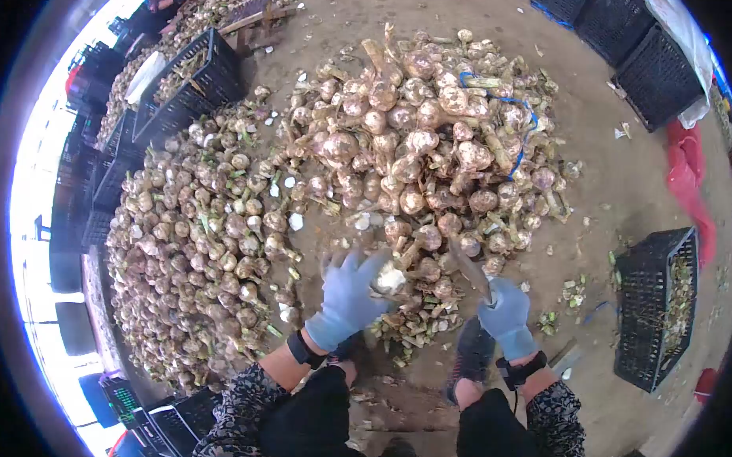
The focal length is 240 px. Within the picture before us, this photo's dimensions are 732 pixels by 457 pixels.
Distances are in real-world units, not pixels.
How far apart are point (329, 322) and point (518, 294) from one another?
0.29 meters

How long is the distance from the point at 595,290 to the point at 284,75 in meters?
1.23

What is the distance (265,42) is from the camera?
2.406 ft

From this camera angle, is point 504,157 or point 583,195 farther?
point 583,195

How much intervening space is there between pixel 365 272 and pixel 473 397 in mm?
387

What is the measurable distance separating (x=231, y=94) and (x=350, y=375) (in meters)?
0.96

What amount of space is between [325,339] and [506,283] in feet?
0.93

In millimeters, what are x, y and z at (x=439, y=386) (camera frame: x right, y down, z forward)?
(184, 413, 517)

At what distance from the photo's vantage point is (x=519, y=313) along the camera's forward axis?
0.30 m

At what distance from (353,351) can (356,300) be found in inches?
12.26

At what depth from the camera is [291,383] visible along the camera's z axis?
307mm

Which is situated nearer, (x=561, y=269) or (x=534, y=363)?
(x=534, y=363)

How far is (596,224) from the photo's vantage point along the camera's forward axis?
48.0 centimetres

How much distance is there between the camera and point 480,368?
41.8 cm

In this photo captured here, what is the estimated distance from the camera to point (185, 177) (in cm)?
57.8

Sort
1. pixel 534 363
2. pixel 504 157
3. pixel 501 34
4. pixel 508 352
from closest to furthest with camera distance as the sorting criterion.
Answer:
pixel 534 363 < pixel 508 352 < pixel 504 157 < pixel 501 34

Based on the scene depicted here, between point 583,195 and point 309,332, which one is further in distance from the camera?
point 583,195

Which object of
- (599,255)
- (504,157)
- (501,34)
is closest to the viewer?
(504,157)

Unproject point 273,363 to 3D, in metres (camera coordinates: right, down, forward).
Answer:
(-0.138, 0.197, 0.299)

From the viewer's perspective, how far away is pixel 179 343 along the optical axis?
1.780 ft

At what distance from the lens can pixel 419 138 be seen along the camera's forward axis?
372mm

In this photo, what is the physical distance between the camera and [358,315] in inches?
12.61

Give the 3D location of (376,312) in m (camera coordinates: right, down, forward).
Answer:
(0.014, 0.118, 0.330)
